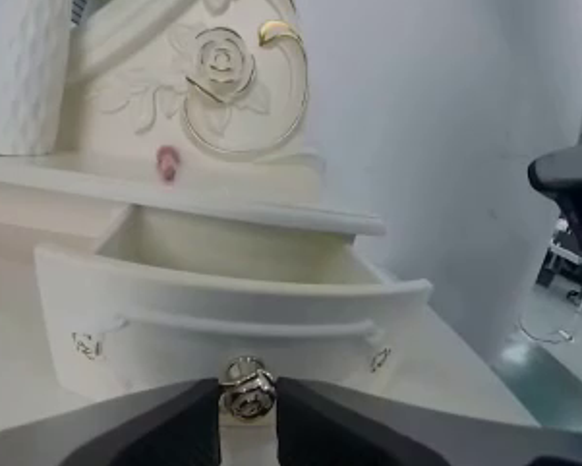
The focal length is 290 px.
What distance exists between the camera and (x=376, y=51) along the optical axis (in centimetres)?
30.9

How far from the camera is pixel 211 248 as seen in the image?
175 mm

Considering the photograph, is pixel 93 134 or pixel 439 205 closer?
pixel 93 134

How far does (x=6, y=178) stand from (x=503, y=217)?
0.570m

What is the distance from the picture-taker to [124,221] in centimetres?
14.2

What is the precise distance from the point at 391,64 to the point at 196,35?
223mm

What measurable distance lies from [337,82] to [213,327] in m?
0.306

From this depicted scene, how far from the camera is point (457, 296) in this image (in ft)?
1.412

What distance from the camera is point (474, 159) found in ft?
1.217

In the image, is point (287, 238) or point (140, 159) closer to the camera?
point (287, 238)

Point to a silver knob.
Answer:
[246,393]

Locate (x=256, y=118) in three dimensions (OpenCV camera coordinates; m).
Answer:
(-0.031, -0.110, 0.268)

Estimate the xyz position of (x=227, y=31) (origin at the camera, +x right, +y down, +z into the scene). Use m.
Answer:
(-0.052, -0.182, 0.229)

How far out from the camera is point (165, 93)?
0.806 feet

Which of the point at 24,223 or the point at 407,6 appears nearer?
the point at 24,223

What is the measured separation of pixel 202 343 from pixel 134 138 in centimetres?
23.6

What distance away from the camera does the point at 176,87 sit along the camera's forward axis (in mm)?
244

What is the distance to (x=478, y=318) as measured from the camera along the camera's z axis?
1.474 ft
